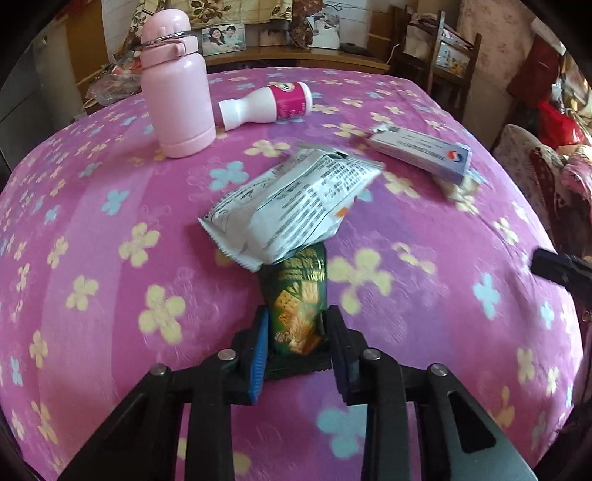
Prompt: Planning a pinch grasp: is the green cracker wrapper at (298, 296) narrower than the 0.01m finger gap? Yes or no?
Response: No

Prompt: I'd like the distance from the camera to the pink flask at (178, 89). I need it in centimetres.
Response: 14.4

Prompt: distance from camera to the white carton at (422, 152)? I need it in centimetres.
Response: 18.9

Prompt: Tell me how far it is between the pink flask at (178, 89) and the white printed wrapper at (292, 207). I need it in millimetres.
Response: 160

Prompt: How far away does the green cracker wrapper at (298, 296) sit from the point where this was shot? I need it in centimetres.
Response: 11.4

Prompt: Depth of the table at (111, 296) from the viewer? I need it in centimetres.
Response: 12.6

